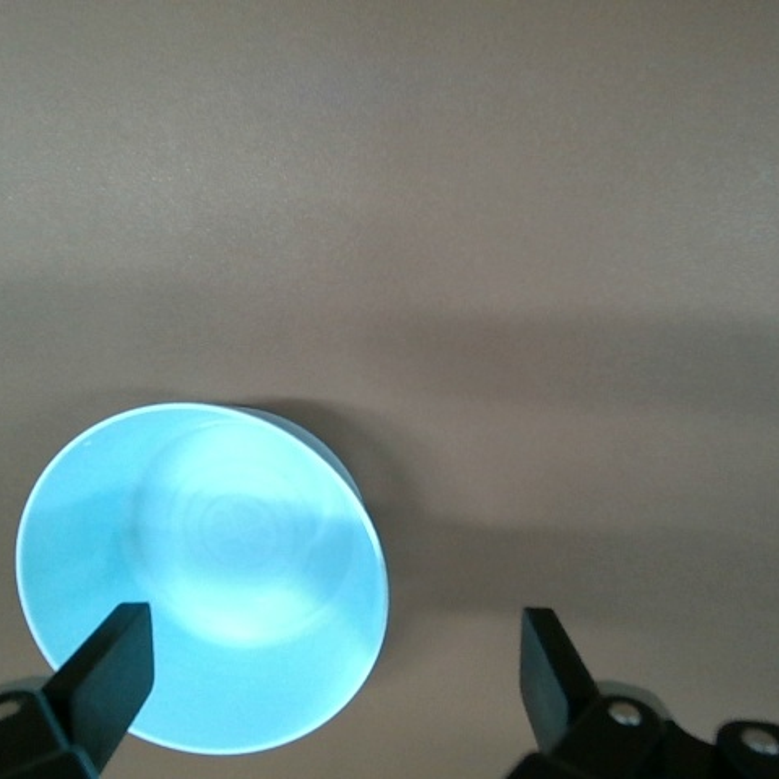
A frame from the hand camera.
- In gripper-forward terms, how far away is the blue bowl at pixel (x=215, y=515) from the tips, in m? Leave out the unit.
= 0.069
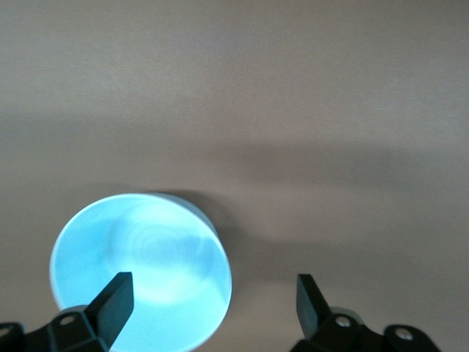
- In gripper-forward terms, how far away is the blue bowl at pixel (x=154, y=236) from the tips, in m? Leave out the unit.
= 0.056
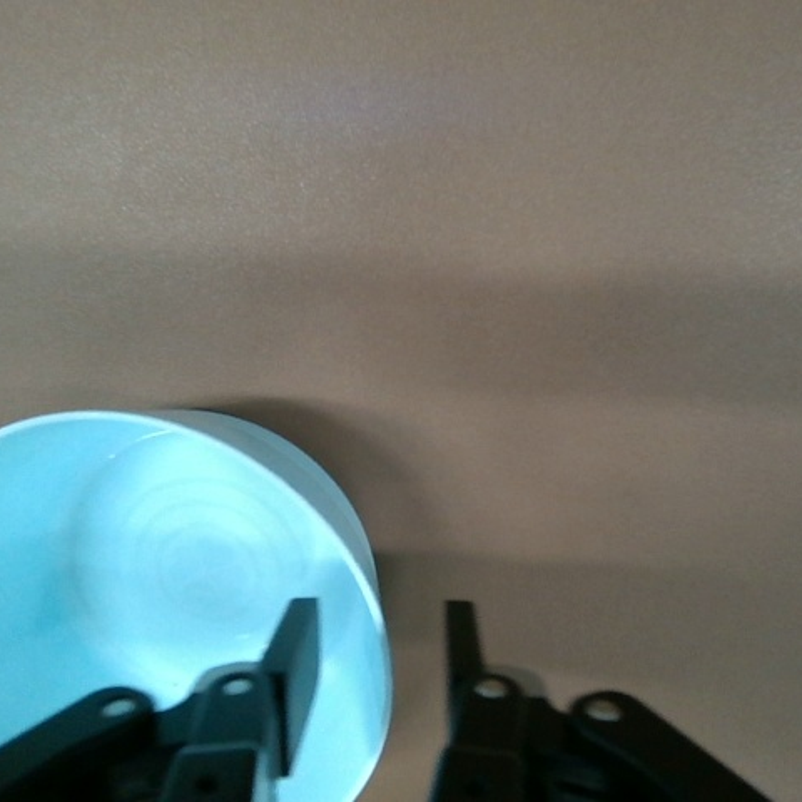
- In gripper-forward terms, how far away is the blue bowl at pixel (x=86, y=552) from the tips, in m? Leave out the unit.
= 0.023
